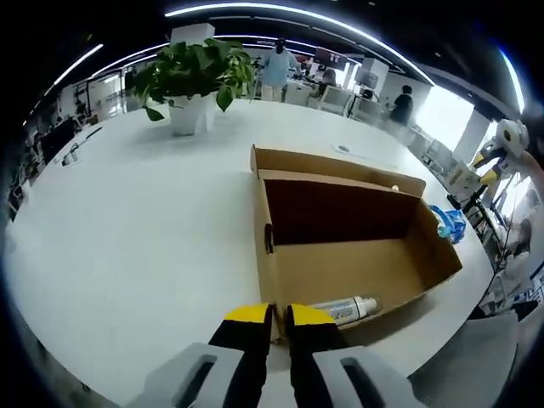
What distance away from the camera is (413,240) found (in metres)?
0.270

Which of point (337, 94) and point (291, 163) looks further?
point (337, 94)

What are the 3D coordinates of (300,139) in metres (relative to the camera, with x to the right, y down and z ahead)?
(0.062, -0.252, 0.508)

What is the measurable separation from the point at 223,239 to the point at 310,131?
0.531 m

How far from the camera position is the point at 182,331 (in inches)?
5.73

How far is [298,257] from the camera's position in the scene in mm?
235

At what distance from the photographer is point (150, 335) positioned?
13.0 centimetres

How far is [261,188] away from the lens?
0.178m

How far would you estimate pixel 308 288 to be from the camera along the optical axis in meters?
0.206

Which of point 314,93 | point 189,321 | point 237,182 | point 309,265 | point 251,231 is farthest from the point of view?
point 314,93

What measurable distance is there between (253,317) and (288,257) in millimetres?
147

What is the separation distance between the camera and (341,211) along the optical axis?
23.8cm

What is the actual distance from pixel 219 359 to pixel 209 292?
5.81 inches

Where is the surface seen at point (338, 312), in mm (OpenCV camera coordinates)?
(61, 95, 164)

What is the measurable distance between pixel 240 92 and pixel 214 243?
1.511 ft

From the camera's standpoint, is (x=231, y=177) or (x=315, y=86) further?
(x=315, y=86)

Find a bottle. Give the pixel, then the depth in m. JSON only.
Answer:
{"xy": [344, 308], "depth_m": 0.167}

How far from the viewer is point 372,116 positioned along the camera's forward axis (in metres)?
2.462

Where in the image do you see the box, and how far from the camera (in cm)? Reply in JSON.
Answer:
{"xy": [340, 246], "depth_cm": 26.0}
